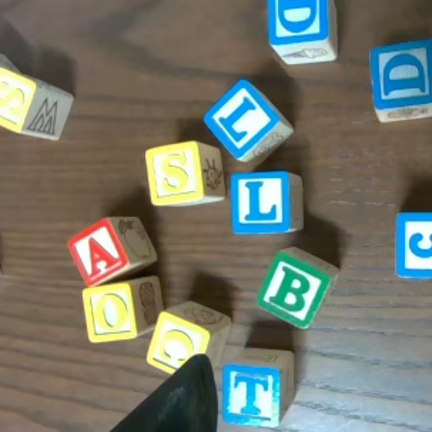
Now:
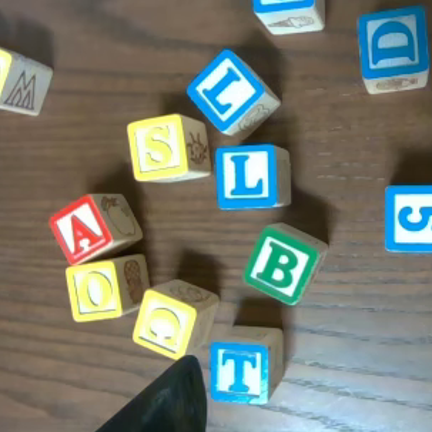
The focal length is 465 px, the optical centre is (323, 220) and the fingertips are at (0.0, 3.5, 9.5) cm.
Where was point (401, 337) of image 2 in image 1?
[411, 360]
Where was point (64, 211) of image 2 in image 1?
[82, 234]
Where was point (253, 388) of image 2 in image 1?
[264, 411]
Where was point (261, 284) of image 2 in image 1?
[274, 308]
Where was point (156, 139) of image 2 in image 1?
[173, 165]
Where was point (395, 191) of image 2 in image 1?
[406, 218]
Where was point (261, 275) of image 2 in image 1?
[274, 299]
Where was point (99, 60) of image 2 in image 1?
[118, 87]
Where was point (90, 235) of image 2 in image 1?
[107, 258]
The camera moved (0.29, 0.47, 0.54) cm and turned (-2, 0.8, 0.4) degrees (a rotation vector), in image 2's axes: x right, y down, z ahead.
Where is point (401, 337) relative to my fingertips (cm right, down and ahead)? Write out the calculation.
Match in image 1: (411, 360)
Lens distortion: small
Corrected for the turn = (411, 360) rotated by (2, -0.8, -0.4) degrees = (404, 342)
Parallax in y = 342 - 337 = 5 px, too small to triangulate
Depth by eye ≈ 24.4 cm
Right of the camera = (x - centre x) · depth / focal length = (401 - 323) · 24.4 / 465 = 4.1 cm
Down from the camera = (y - centre y) · depth / focal length = (337 - 220) · 24.4 / 465 = 6.1 cm
Offset = (right, down, depth) - fingertips = (4.1, 6.1, 24.4) - (0.0, 3.5, 9.5) = (4.1, 2.6, 14.9) cm
Would the fingertips close on that exact spot? no
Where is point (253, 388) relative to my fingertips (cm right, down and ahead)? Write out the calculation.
Match in image 1: (264, 411)
Lens distortion: small
Corrected for the turn = (264, 411) rotated by (2, -0.8, -0.4) degrees = (260, 393)
Parallax in x = 260 - 253 = 7 px, too small to triangulate
Depth by eye ≈ 22.9 cm
Right of the camera = (x - centre x) · depth / focal length = (253 - 323) · 22.9 / 465 = -3.4 cm
Down from the camera = (y - centre y) · depth / focal length = (388 - 220) · 22.9 / 465 = 8.3 cm
Offset = (right, down, depth) - fingertips = (-3.4, 8.3, 22.9) - (0.0, 3.5, 9.5) = (-3.4, 4.8, 13.4) cm
Would the fingertips close on that exact spot? no
